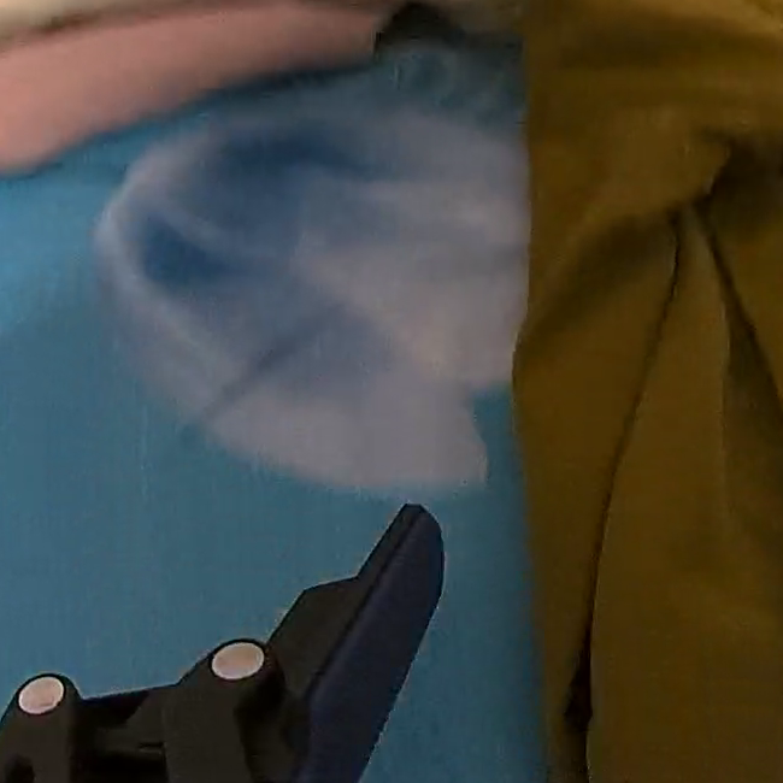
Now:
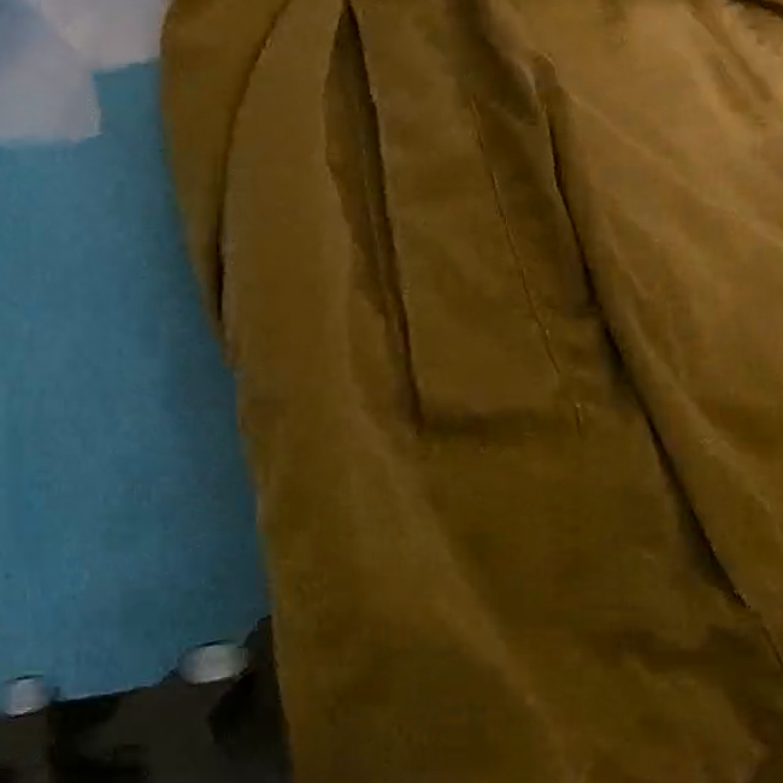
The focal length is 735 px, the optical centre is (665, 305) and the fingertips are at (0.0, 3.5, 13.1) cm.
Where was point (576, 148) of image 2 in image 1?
out of view
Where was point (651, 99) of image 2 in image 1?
out of view
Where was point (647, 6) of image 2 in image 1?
out of view
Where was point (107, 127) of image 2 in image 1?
[494, 474]
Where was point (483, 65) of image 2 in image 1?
out of view
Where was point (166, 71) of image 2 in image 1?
[525, 433]
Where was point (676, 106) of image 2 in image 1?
out of view
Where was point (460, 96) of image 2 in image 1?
out of view
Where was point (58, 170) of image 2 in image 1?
[453, 524]
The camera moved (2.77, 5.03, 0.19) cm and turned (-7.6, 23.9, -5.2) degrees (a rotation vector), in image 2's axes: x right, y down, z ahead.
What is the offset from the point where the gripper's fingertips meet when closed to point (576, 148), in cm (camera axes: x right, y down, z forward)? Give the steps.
Same point in image 1: out of view, so can't triangulate
Estimated depth ≈ 17.2 cm
Right of the camera = (x − centre x) × depth / focal length = (576 − 665) × 17.2 / 735 = -2.1 cm
Down from the camera = (y − centre y) × depth / focal length = (148 − 305) × 17.2 / 735 = -3.7 cm
From the fingertips = (right, down, depth) − fingertips = (-2.1, -3.7, 17.2) − (0.0, 3.5, 13.1) = (-2.1, -7.2, 4.1) cm
Between the fingers? no
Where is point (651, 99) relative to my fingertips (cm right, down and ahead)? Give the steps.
Same point in image 1: out of view, so can't triangulate
Estimated depth ≈ 20.8 cm
Right of the camera ≈ -0.4 cm
Down from the camera ≈ -6.0 cm
From the fingertips = (right, down, depth) − fingertips = (-0.4, -6.0, 20.8) − (0.0, 3.5, 13.1) = (-0.4, -9.5, 7.7) cm
Between the fingers? no
